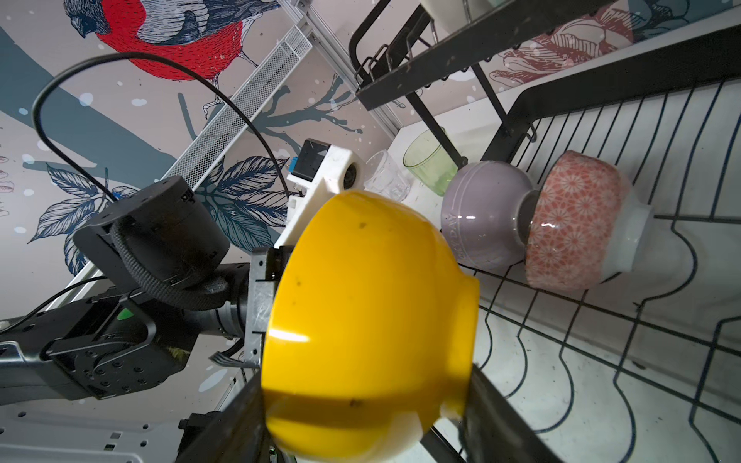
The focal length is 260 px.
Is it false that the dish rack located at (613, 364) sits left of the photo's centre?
Yes.
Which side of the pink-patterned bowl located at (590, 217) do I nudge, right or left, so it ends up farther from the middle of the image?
Left.
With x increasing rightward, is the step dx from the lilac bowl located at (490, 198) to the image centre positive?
No.
